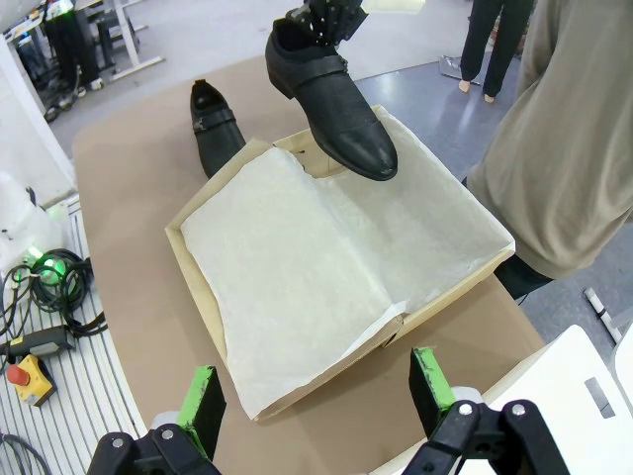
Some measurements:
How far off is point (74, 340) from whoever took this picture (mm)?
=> Roughly 607mm from the viewpoint.
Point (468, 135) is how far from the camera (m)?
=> About 2.129m.
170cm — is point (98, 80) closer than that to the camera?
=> no
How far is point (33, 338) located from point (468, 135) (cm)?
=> roughly 240.8cm
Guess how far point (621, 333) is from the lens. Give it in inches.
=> Estimated at 52.7in.
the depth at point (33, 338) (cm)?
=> Roughly 56.0cm from the viewpoint.
